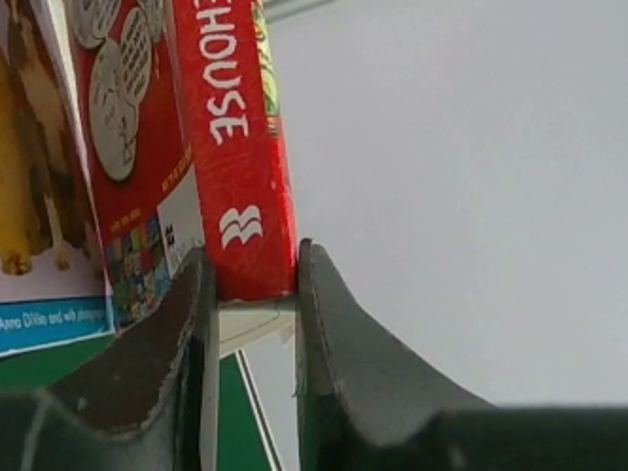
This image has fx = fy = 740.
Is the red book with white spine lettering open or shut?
It looks shut.
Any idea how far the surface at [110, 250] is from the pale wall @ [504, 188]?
702 millimetres
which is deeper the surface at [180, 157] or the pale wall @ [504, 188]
the pale wall @ [504, 188]
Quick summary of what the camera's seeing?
Two dark gripper fingers are around the end of a red book spine, with other colorful covers to the left and a plain pale surface to the right.
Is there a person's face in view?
No, there's no face in view.
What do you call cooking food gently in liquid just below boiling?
Simmering
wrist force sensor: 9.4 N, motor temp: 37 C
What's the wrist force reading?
The wrist force reads 9.4 N.
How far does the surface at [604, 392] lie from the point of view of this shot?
854 millimetres
